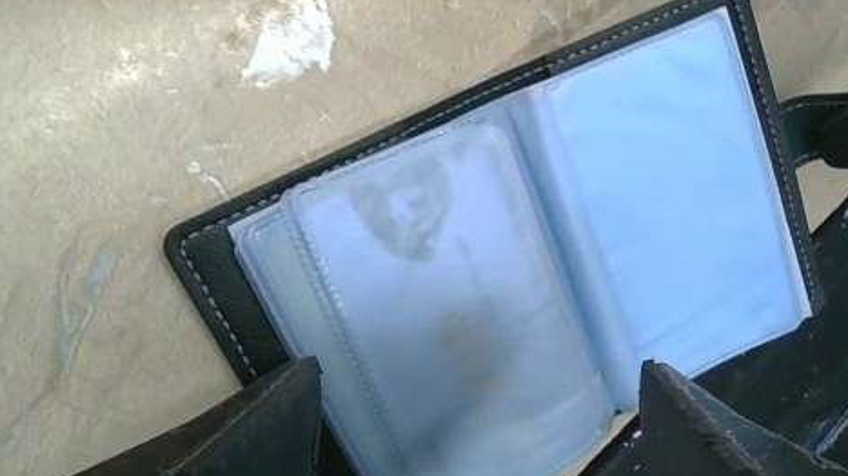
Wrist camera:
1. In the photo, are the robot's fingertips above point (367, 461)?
Yes.
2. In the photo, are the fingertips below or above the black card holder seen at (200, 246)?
Below.
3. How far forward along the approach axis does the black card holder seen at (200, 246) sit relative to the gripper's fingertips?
1.9 cm.
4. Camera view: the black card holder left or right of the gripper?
Left.
